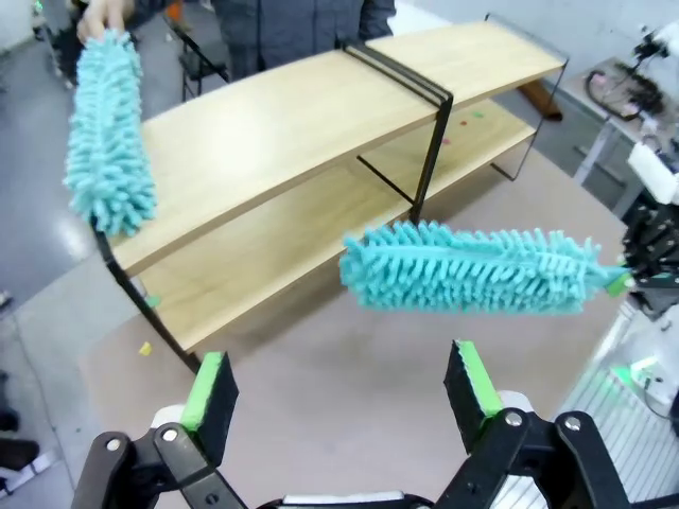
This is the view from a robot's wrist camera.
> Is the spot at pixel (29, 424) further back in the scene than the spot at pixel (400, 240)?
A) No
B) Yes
B)
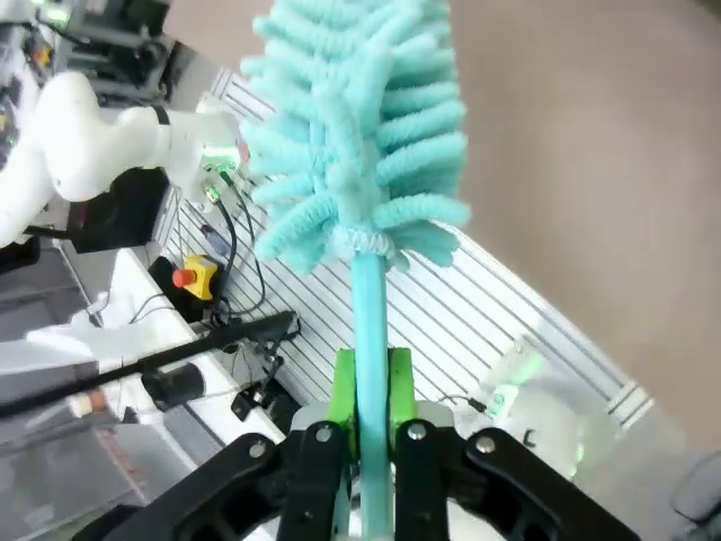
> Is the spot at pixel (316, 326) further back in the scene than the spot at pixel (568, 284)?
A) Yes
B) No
A)
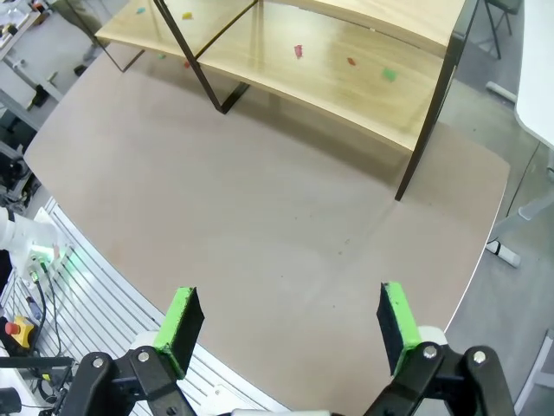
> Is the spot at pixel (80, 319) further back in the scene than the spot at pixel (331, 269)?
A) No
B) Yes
B)
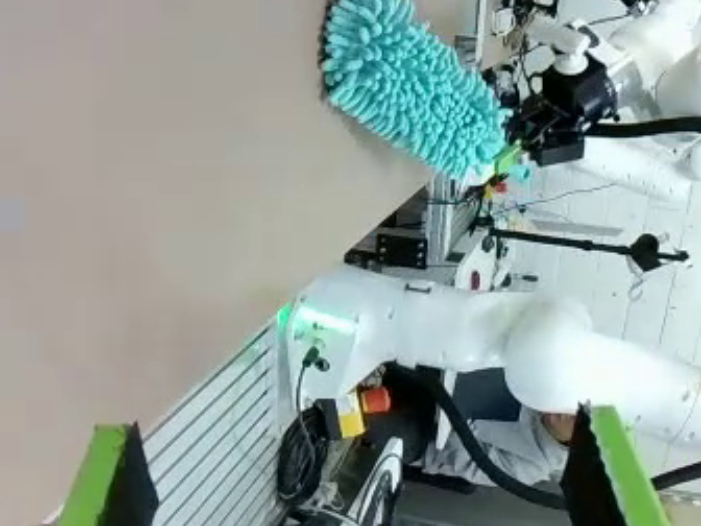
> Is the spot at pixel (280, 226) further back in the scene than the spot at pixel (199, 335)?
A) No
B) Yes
B)
